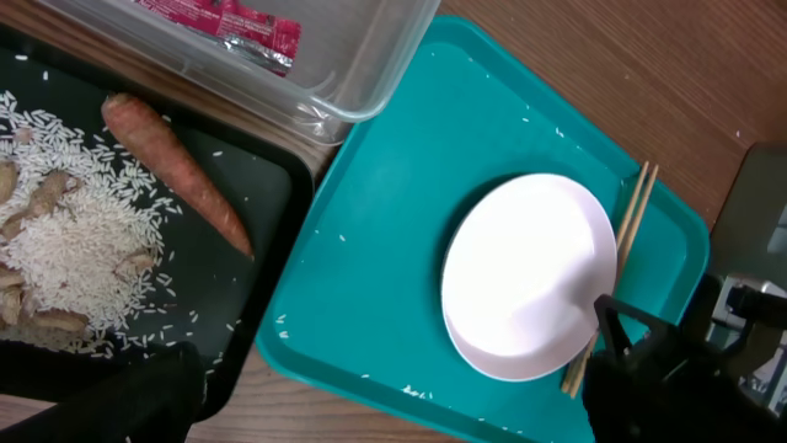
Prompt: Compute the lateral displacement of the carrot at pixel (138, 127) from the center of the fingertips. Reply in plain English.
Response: Lining my fingers up with the carrot at pixel (138, 127) takes a sideways move of 15.1 cm left.

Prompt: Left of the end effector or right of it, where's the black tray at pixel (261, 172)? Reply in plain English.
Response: Relative to my fingers, the black tray is on my left.

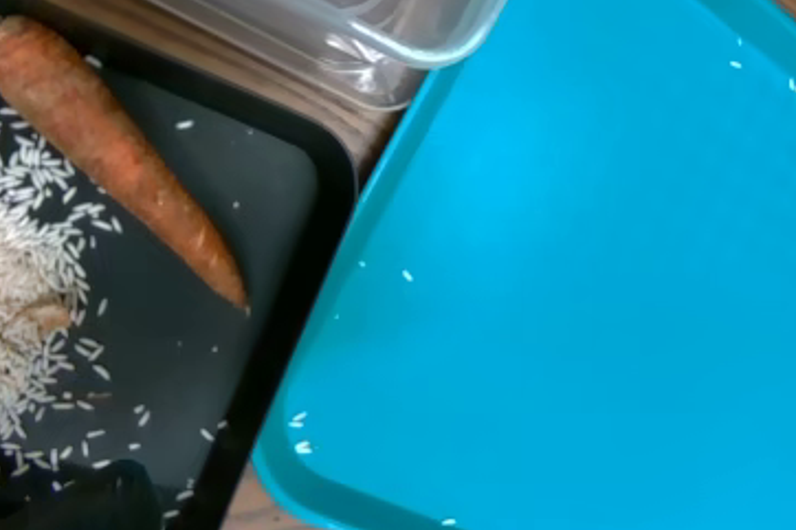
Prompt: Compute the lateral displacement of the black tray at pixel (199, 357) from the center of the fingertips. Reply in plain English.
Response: Lining my fingers up with the black tray takes a sideways move of 12.1 cm left.

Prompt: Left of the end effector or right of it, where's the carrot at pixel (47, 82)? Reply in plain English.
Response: Relative to my fingers, the carrot at pixel (47, 82) is on my left.

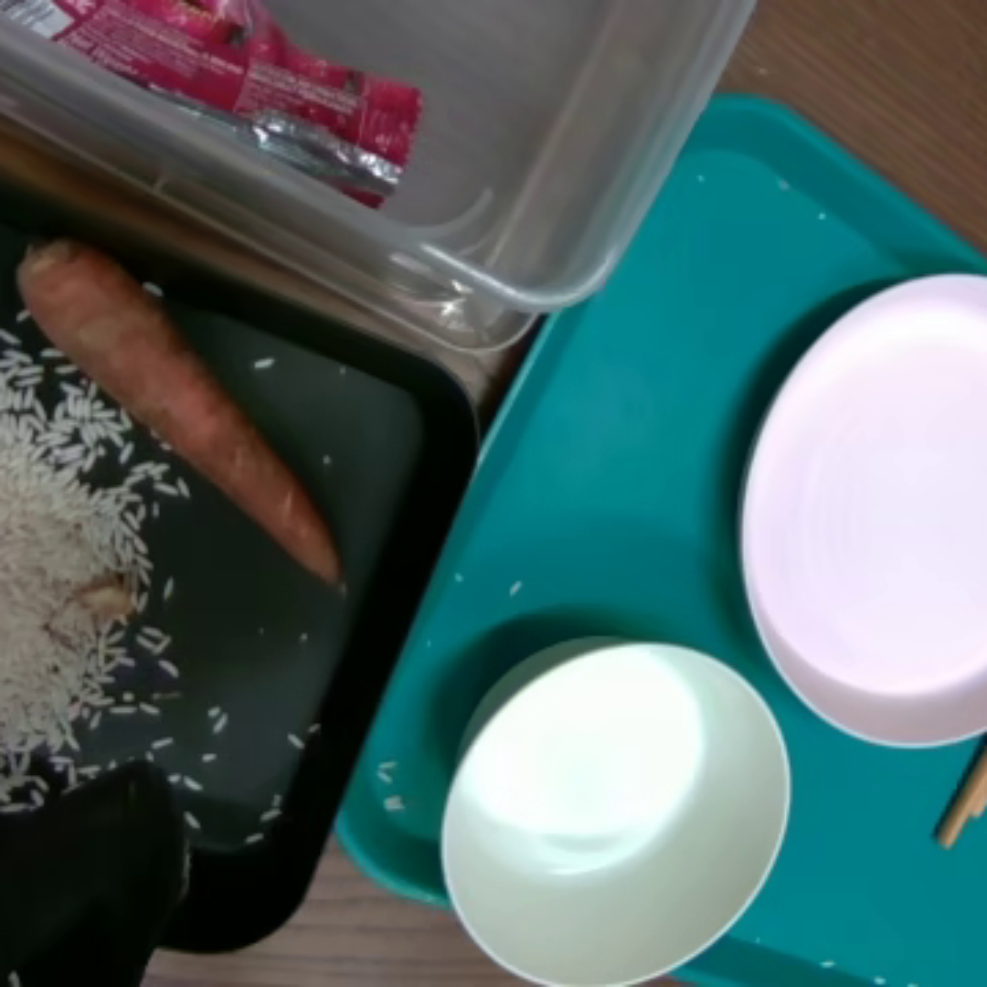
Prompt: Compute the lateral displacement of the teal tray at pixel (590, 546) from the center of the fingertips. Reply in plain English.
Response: Lining my fingers up with the teal tray takes a sideways move of 0.6 cm left.

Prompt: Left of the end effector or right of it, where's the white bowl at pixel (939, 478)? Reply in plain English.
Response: Relative to my fingers, the white bowl at pixel (939, 478) is on my right.

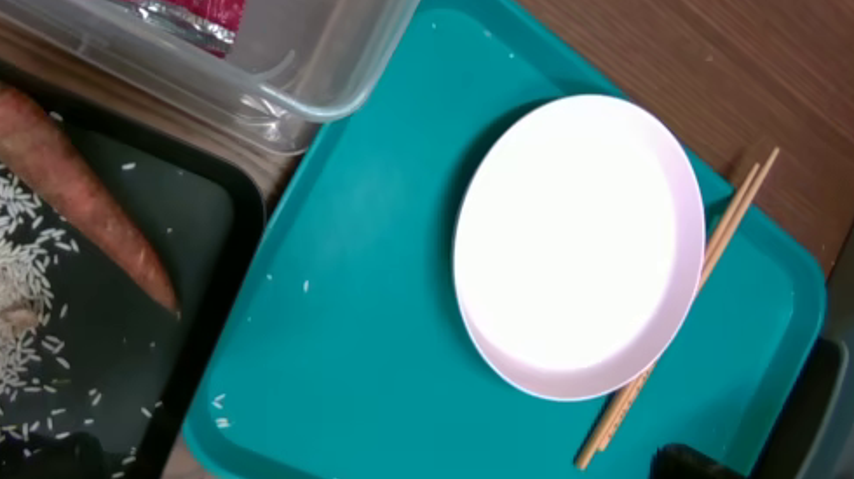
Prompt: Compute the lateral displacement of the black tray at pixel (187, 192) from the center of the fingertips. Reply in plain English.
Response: Lining my fingers up with the black tray takes a sideways move of 9.6 cm left.

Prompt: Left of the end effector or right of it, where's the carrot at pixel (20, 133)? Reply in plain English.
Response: Relative to my fingers, the carrot at pixel (20, 133) is on my left.

